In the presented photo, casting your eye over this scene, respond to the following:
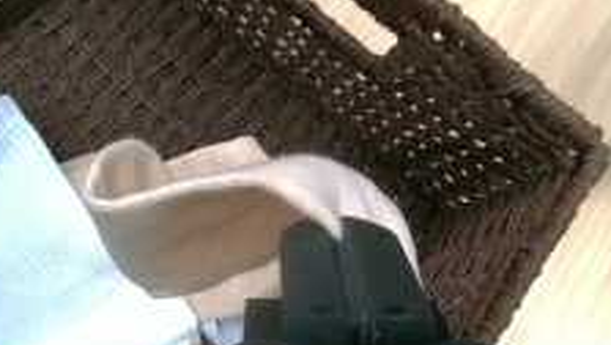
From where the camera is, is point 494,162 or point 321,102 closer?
point 494,162

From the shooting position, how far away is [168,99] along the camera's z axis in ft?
1.022

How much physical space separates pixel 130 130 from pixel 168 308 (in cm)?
9.6

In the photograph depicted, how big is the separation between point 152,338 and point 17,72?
14.7 cm

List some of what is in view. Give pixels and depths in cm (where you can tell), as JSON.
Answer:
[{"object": "dark brown wicker basket", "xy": [461, 78], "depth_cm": 25.2}, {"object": "white sock", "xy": [53, 313], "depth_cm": 24.0}, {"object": "beige sock", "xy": [217, 223]}]

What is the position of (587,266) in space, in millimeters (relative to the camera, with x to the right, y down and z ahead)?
(175, 59, 372)

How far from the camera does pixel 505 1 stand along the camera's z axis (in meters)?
0.425

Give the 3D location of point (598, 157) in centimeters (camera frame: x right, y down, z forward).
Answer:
(11.3, -0.5, 23.6)

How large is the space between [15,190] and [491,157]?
0.207 m

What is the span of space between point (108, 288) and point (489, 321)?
0.154 metres

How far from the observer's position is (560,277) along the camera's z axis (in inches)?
14.27

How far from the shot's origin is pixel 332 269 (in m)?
0.092

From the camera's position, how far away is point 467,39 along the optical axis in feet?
0.780

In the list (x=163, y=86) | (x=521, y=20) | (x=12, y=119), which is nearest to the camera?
(x=12, y=119)

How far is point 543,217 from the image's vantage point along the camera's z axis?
0.761 ft

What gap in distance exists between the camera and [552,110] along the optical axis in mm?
238

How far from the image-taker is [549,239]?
8.61 inches

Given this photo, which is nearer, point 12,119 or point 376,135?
point 12,119
